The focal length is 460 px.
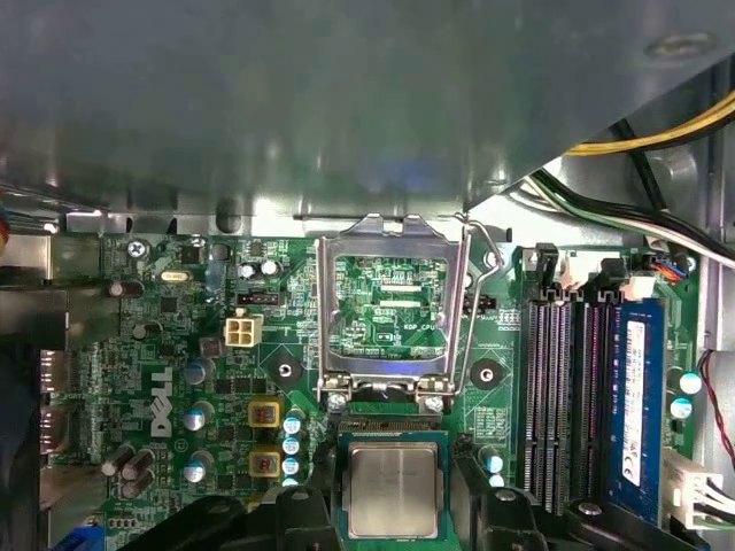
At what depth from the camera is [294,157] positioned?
87 millimetres

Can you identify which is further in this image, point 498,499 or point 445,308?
point 445,308

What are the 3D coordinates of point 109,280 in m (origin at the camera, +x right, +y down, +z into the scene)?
(-0.095, 0.000, 0.167)

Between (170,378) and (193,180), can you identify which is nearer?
(193,180)

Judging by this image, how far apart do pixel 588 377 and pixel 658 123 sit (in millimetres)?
105

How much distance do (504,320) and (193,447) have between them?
0.413 ft

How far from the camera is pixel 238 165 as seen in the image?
9.5cm

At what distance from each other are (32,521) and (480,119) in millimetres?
147

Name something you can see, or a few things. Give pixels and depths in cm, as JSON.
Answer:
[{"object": "cpu", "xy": [392, 490], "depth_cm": 15.1}, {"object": "raised load plate", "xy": [326, 311], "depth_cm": 16.4}]

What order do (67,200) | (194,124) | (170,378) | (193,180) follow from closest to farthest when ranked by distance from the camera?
(194,124) → (193,180) → (67,200) → (170,378)

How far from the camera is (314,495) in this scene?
0.372 feet

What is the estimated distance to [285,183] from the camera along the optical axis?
4.40 inches

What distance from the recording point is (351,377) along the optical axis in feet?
0.548

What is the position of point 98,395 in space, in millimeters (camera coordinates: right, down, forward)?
(-101, 43, 170)

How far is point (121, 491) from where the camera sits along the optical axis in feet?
0.556

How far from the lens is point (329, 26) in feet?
0.131

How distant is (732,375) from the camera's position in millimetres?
187

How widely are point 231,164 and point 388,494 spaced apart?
0.382ft
